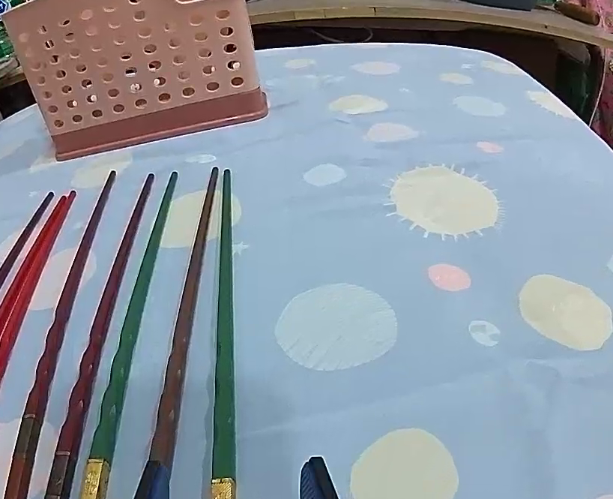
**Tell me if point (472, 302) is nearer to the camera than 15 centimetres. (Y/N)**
N

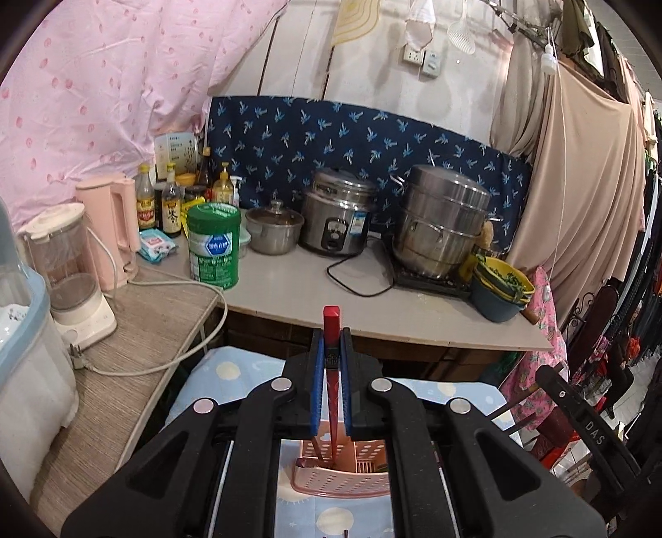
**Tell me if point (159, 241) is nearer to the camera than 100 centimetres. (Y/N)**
Y

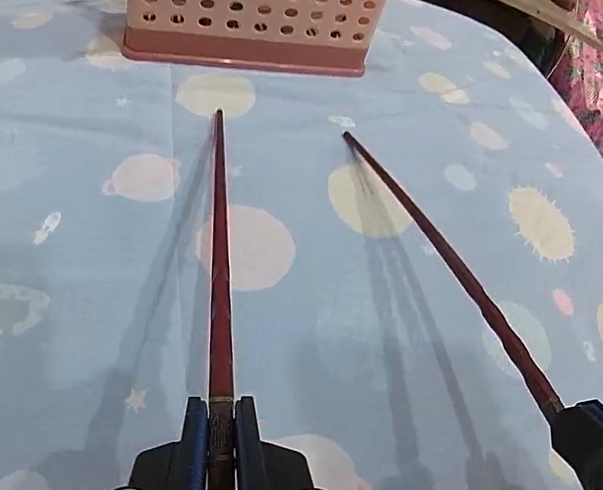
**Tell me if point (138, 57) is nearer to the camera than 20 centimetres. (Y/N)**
N

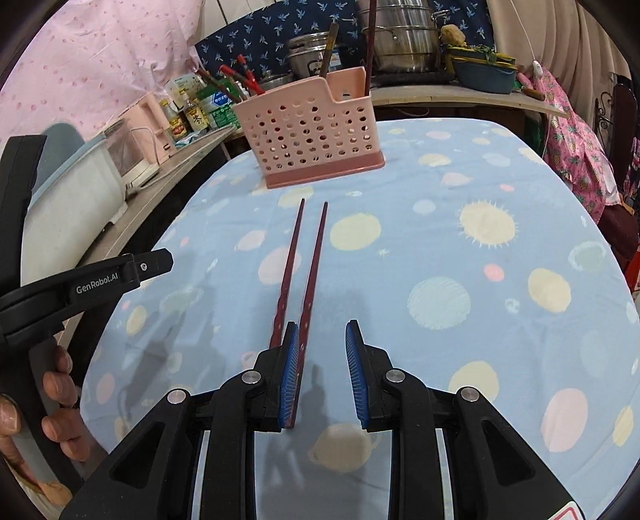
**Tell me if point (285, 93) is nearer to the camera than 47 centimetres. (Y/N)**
Y

